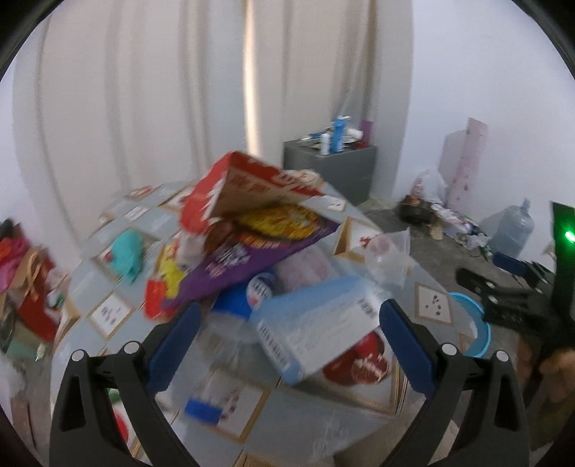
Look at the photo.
(1) What's the camera depth reading for the purple snack bag at [259, 252], in cm?
Solution: 21.4
(2) Between the light blue box at [316, 331] and the red carton at [252, 183], which is further from where the shot was taken?
Solution: red carton
(3) Depth reading at the patterned grey cloth at [323, 413], in cm?
Solution: 16.3
